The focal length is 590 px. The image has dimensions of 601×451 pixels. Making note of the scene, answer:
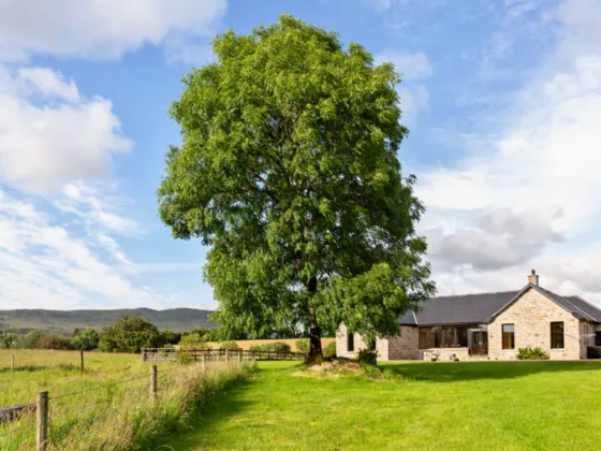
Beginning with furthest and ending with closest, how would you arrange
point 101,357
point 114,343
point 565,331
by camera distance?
point 114,343, point 101,357, point 565,331

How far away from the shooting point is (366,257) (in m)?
25.4

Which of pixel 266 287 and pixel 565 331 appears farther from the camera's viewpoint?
pixel 565 331

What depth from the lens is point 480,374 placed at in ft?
86.1

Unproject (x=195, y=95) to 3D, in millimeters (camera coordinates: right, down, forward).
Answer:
(-4545, -5671, 25641)

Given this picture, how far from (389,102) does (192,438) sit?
684 inches

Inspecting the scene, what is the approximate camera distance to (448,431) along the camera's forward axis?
12074mm

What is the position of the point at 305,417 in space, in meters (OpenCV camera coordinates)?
(0.12, 4.64, 14.22)

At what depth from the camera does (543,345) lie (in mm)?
39525

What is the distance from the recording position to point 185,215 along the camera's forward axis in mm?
25119

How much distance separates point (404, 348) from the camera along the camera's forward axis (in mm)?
44904

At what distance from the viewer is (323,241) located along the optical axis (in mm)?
24109

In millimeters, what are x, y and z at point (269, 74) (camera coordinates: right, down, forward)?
(-1240, -6132, 23899)

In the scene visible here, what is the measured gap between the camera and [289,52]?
81.0 feet

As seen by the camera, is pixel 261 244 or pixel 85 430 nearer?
pixel 85 430

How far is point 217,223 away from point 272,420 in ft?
40.1

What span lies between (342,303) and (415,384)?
13.2 feet

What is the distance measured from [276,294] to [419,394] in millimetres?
7576

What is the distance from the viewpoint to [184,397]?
1372 centimetres

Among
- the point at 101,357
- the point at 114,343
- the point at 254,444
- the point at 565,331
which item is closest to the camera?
the point at 254,444

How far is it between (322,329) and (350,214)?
495cm

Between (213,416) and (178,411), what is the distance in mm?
1604
